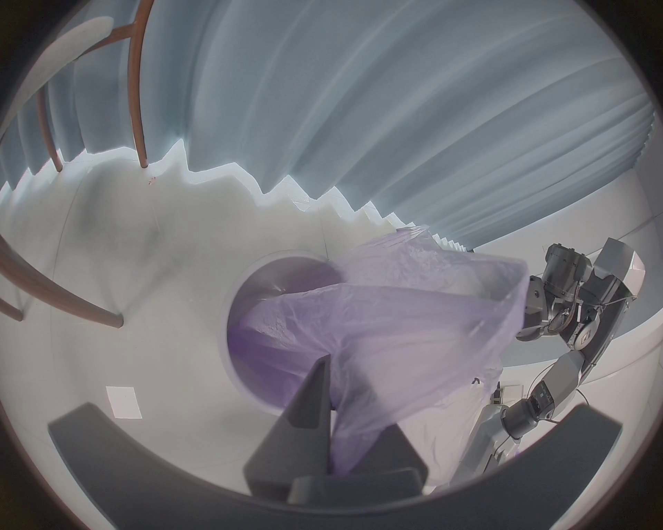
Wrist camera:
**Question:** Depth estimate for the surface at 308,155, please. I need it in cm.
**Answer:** 49.7 centimetres

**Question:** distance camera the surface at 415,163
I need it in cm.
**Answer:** 49.5 centimetres

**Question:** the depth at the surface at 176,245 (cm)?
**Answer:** 34.1 centimetres

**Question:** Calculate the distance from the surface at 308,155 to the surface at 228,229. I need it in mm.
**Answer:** 327 millimetres

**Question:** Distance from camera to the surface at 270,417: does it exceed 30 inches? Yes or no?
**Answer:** No

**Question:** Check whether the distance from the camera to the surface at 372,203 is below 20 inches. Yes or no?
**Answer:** No

